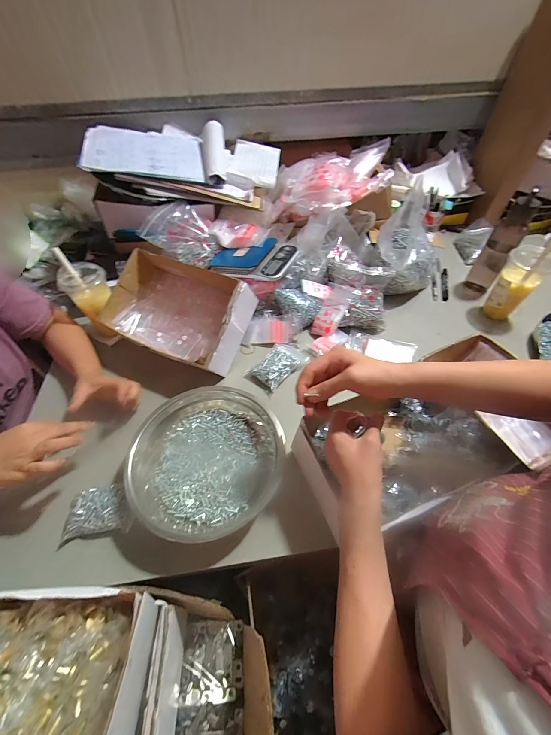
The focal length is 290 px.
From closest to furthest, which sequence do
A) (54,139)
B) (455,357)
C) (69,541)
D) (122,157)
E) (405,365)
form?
1. (405,365)
2. (69,541)
3. (455,357)
4. (122,157)
5. (54,139)

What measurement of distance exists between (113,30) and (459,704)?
114.9 cm

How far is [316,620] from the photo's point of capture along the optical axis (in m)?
0.587

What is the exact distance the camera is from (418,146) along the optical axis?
1114mm

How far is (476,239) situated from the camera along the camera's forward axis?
90.3 centimetres

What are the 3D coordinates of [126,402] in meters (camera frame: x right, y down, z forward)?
(-0.265, 0.062, 0.526)

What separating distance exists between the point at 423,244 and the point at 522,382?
0.504 m

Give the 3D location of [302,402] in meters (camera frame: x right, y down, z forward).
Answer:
(0.036, 0.046, 0.390)

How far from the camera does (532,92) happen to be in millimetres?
788

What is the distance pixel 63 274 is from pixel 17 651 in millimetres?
617

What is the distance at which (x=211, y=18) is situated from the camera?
38.33 inches

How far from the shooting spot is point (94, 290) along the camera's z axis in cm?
64.7

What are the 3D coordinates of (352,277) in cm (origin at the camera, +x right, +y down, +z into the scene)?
(19.6, -22.9, 75.4)

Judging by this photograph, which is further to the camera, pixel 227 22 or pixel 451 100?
pixel 227 22

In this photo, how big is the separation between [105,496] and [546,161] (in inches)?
55.10

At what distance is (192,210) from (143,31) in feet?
1.248

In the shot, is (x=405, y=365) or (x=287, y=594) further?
(x=287, y=594)

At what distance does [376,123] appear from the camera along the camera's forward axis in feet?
2.756

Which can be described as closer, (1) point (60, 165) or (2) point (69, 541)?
(2) point (69, 541)

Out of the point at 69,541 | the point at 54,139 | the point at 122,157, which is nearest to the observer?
the point at 69,541

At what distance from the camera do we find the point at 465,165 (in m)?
0.929

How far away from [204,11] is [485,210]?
112.9 cm

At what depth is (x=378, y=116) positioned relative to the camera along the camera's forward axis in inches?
32.46
